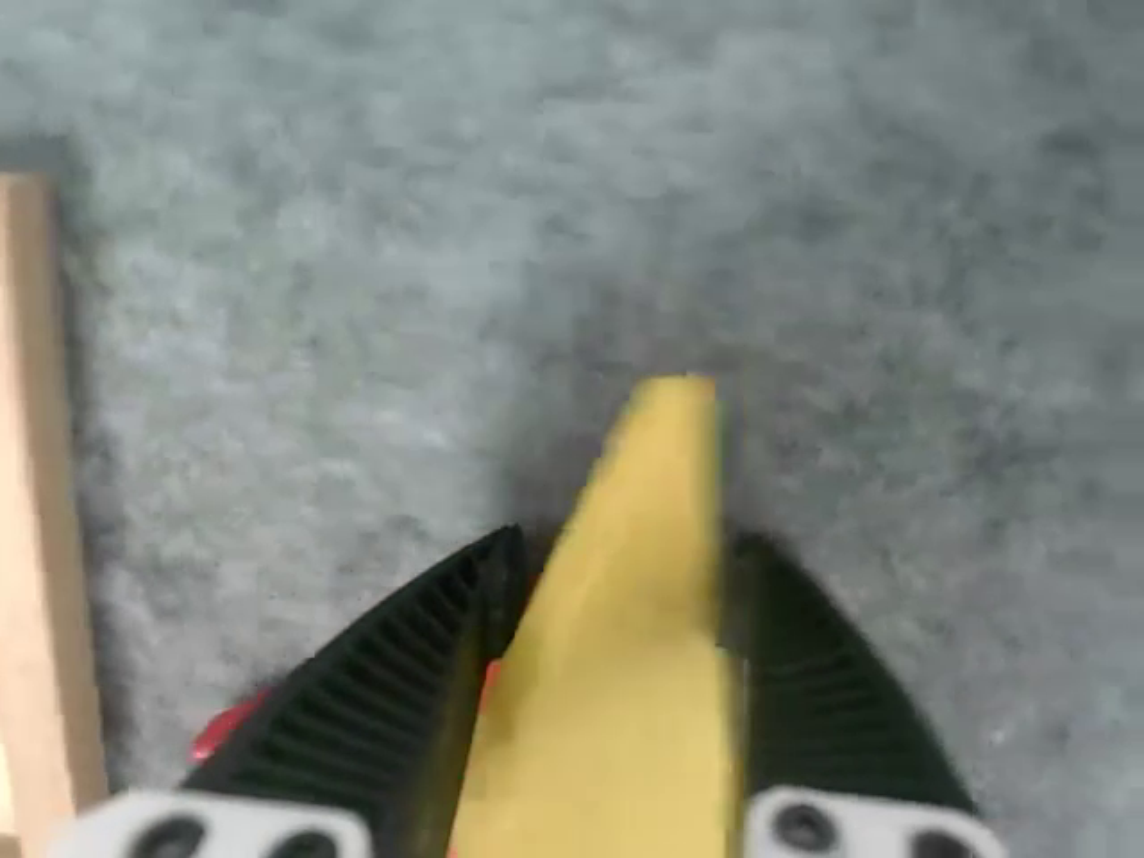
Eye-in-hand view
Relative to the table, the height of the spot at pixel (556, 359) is 0 millimetres.
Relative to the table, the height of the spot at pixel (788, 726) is 36 millimetres.
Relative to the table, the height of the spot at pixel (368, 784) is 43 millimetres.
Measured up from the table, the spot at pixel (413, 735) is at 36 millimetres.
